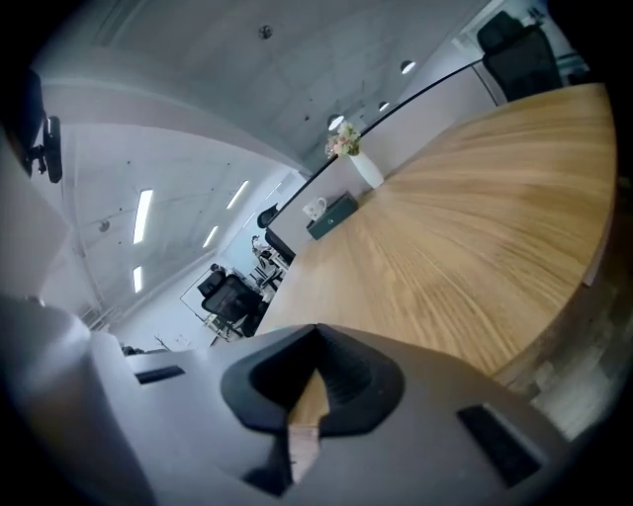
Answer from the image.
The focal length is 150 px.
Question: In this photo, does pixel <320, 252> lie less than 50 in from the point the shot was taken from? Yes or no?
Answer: yes

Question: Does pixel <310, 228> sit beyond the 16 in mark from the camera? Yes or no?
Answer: yes

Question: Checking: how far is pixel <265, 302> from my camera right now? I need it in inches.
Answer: That's 58.9 in.

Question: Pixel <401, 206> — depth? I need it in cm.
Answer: Looks like 30.8 cm.

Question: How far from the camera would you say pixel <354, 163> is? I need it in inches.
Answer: Close to 23.6 in.

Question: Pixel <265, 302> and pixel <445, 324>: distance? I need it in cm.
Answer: About 163.5 cm.

